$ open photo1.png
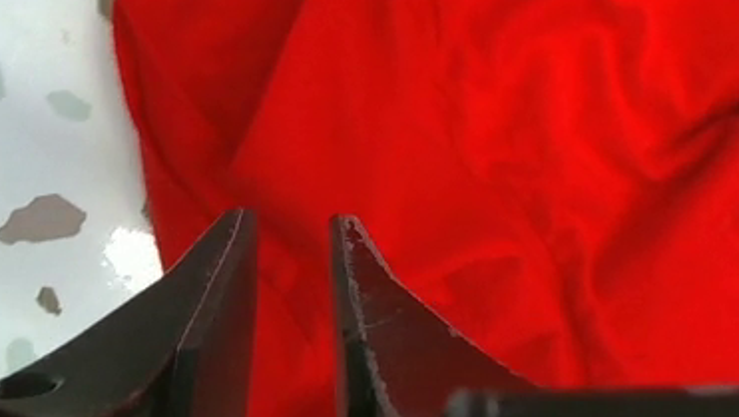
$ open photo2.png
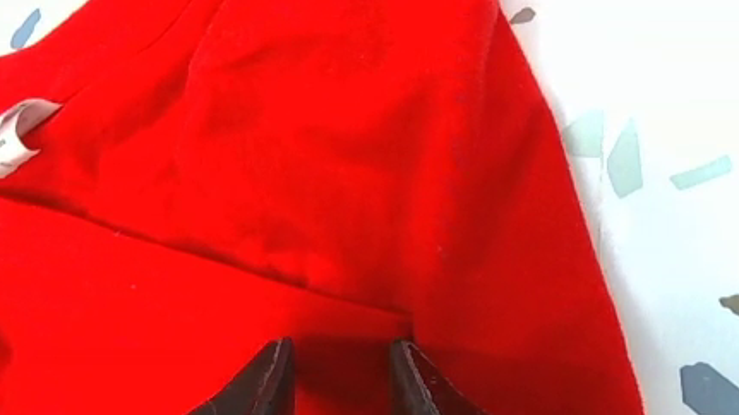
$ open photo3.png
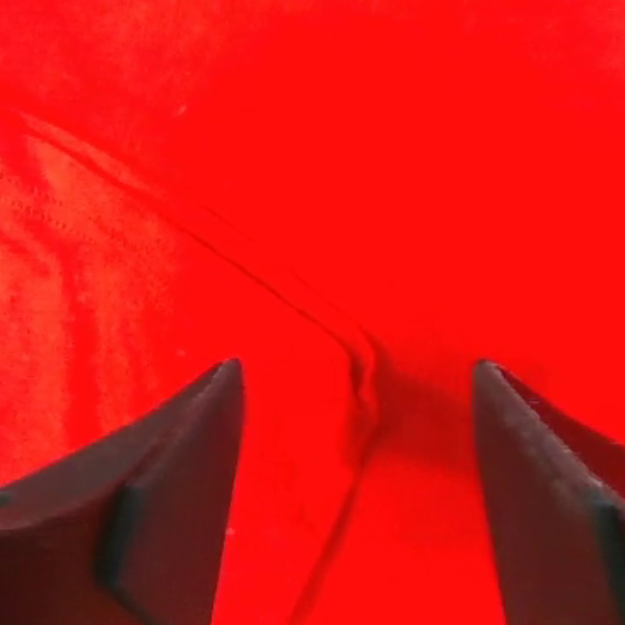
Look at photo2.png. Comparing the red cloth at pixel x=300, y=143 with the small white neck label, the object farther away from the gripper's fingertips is the small white neck label.
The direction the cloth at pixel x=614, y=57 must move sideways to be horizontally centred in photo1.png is left.
